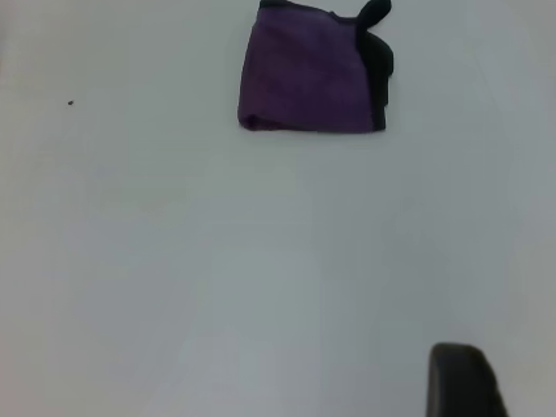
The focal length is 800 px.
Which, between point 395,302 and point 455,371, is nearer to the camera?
point 455,371

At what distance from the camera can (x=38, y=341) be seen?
508 millimetres

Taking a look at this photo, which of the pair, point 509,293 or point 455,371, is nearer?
point 455,371

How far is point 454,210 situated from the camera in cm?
55.6

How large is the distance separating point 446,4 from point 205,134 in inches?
9.28

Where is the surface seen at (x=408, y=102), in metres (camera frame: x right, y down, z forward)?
(0.100, -0.081, 0.605)

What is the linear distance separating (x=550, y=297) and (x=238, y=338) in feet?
0.671

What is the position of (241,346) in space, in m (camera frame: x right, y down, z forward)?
(-0.023, 0.087, 0.505)

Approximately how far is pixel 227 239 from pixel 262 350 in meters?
0.083

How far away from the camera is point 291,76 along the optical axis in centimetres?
59.3

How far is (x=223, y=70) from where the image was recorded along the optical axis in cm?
62.1

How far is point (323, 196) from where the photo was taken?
56.3cm

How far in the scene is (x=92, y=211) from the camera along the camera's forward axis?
0.556 meters

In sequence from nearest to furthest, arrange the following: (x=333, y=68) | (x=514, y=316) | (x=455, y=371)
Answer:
(x=455, y=371), (x=514, y=316), (x=333, y=68)

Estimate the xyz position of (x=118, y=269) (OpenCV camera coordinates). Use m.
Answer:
(-0.106, 0.040, 0.533)

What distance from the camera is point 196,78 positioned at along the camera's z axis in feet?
2.024

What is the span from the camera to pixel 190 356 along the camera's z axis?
0.502 meters

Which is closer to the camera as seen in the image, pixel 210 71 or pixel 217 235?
pixel 217 235

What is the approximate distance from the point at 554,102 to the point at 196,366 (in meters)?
0.333

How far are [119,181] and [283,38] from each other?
164mm

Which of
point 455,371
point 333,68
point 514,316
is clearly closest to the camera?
point 455,371

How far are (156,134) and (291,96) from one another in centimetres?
10.4

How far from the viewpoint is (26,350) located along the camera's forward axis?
0.505m
